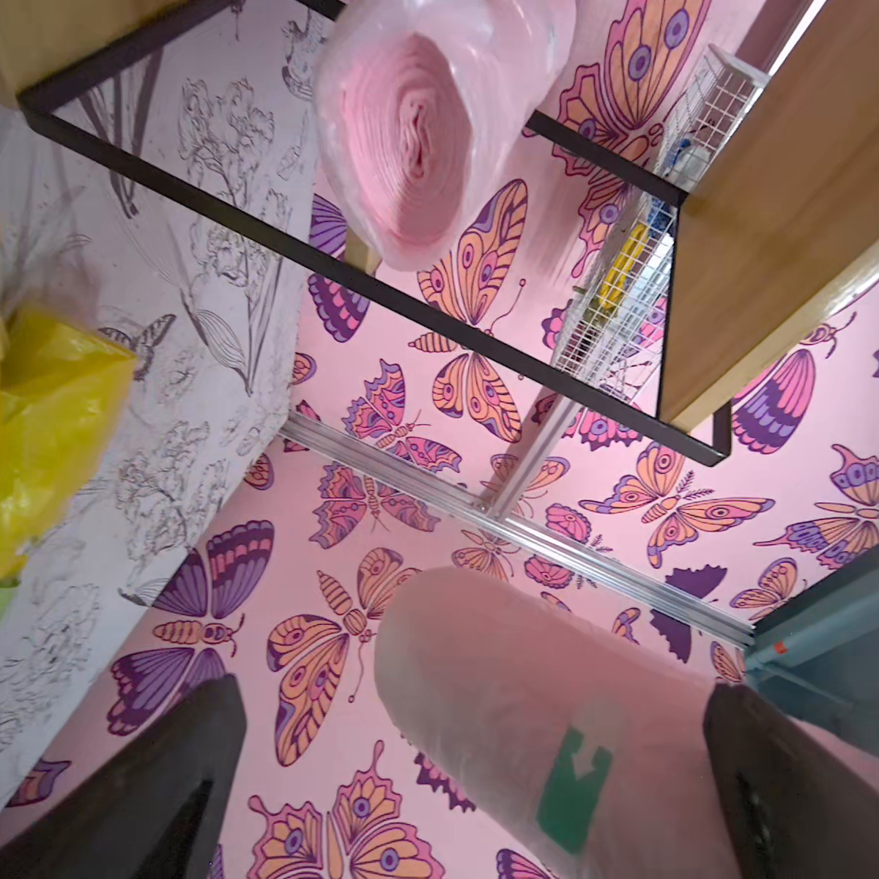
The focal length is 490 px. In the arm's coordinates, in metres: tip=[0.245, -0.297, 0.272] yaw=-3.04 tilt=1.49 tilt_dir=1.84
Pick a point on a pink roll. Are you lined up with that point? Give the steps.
Pink roll: pixel (434, 75)
Where the gripper would land if lowered vertically: left of the picture
Error right in the picture ≈ 0.104 m
Error up in the picture ≈ -0.062 m
Picture right, in the arm's axes = (cos(yaw), sin(yaw)) = (cos(-3.04), sin(-3.04)) = (-0.995, -0.101)
Picture up, in the arm's axes = (-sin(yaw), cos(yaw)) = (0.101, -0.995)
Move = error right × picture right + error up × picture up = 0.104 × (-0.995, -0.101) + (-0.062) × (0.101, -0.995) = (-0.110, 0.051) m
New position = tip + move = (0.245, -0.297) + (-0.110, 0.051) = (0.135, -0.246) m
Length of the move = √((-0.110)² + 0.051²) = 0.121 m
Lined up (within 0.02 m)? 0.121 ≥ 0.02, so no
